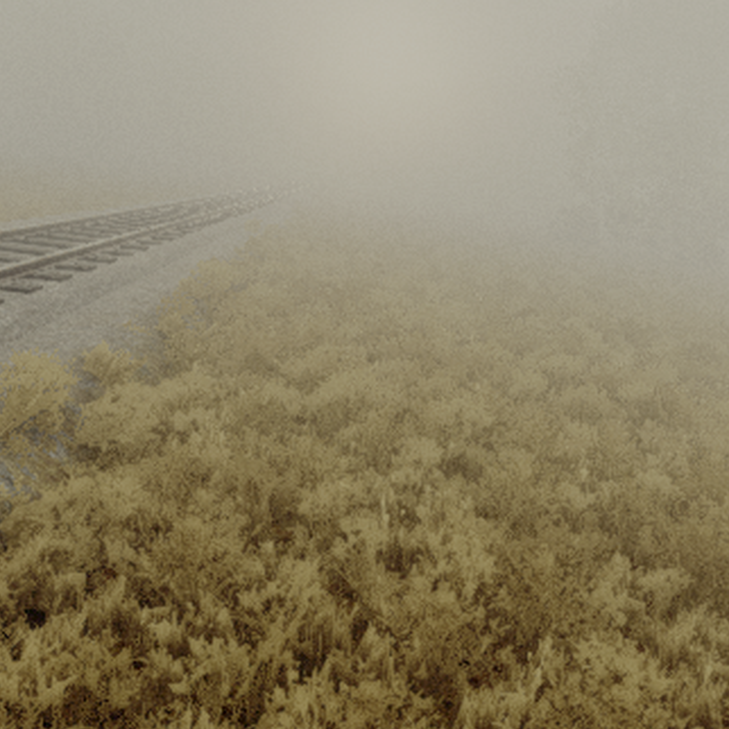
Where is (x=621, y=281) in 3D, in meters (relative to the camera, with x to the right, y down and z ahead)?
(9.38, -3.01, 24.93)

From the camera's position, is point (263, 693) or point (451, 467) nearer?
point (263, 693)

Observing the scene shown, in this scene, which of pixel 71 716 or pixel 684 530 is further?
pixel 684 530

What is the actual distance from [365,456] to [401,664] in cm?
316

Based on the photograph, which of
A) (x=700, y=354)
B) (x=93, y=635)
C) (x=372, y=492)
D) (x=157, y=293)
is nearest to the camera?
(x=93, y=635)

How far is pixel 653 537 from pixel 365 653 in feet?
8.48

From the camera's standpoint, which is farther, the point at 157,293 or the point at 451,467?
the point at 157,293

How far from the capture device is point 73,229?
16.9 m

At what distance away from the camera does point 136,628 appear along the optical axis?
468 centimetres

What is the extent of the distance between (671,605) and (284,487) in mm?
3137

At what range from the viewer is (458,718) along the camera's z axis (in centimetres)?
391

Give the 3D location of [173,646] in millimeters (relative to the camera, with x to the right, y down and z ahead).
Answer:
(-1028, 1584, 4490)

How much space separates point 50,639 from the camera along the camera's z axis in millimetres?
4165

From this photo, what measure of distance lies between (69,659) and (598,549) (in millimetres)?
3493

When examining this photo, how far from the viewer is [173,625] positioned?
177 inches

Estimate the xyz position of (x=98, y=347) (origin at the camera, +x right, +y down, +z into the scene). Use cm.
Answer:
(-268, -21, 823)

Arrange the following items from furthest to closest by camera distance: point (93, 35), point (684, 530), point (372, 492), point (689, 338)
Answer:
1. point (93, 35)
2. point (689, 338)
3. point (372, 492)
4. point (684, 530)

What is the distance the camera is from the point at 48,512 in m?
5.43

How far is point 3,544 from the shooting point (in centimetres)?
543

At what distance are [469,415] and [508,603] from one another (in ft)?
11.2

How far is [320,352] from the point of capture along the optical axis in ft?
32.5
